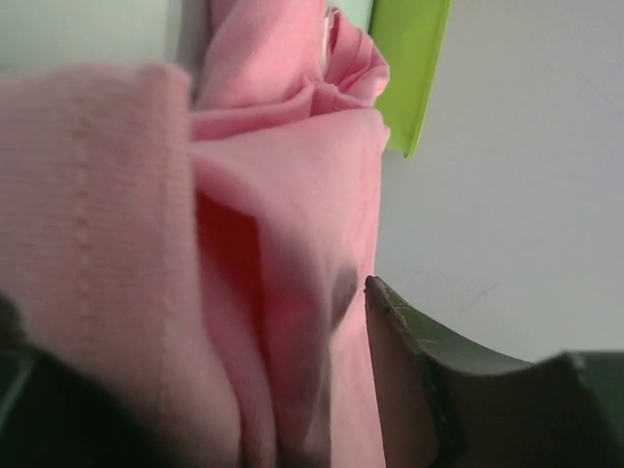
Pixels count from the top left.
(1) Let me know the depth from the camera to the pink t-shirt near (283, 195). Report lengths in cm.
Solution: It's roughly 8.8 centimeters from the lens.
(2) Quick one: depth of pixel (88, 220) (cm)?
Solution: 5.2 centimeters, roughly.
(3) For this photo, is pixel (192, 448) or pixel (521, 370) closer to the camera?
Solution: Looks like pixel (521, 370).
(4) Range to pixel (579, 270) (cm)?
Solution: It's roughly 68.2 centimeters from the lens.
